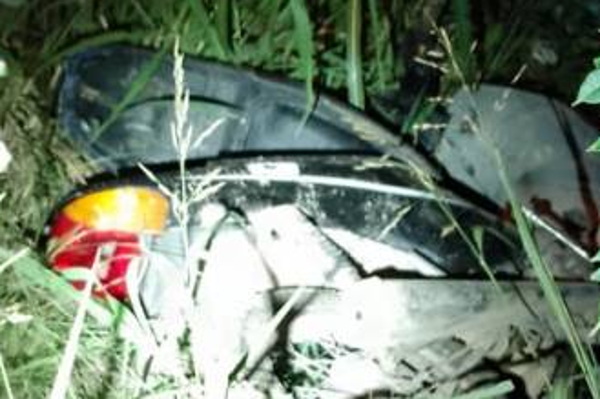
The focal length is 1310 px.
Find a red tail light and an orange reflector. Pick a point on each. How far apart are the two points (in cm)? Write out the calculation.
Red tail light: at (104, 235), depth ≈ 184.7 cm
Orange reflector: at (121, 210), depth ≈ 193.1 cm
Offset in the image plane ≈ 4.8 cm
Depth offset = 193.1 − 184.7 = 8.4 cm
Straight-line distance = √(offset in the image plane² + depth offset²) = √(4.8² + 8.4²) = 9.7 cm
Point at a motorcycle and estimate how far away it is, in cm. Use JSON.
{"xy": [329, 232], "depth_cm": 191.6}
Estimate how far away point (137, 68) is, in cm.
211.9
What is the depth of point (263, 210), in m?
1.919
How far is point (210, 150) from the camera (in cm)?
204.2
